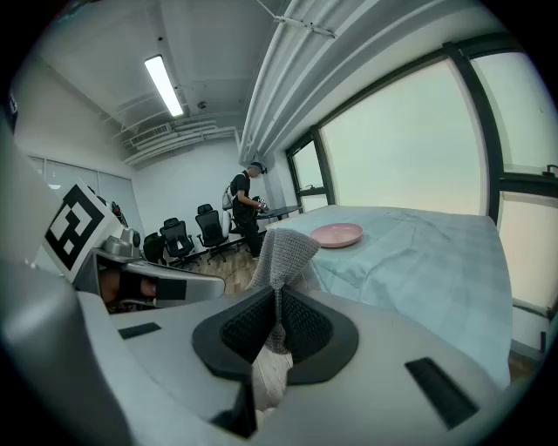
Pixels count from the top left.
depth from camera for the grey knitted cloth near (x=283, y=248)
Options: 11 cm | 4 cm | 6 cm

11 cm

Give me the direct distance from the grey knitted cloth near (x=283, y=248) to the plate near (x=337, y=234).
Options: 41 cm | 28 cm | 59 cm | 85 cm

59 cm

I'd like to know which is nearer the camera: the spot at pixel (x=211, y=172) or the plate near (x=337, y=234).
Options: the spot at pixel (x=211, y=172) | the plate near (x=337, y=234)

the plate near (x=337, y=234)

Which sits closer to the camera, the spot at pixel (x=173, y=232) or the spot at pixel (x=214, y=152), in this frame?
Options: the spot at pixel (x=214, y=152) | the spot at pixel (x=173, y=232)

the spot at pixel (x=173, y=232)

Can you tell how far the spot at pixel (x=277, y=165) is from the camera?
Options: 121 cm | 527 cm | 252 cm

252 cm

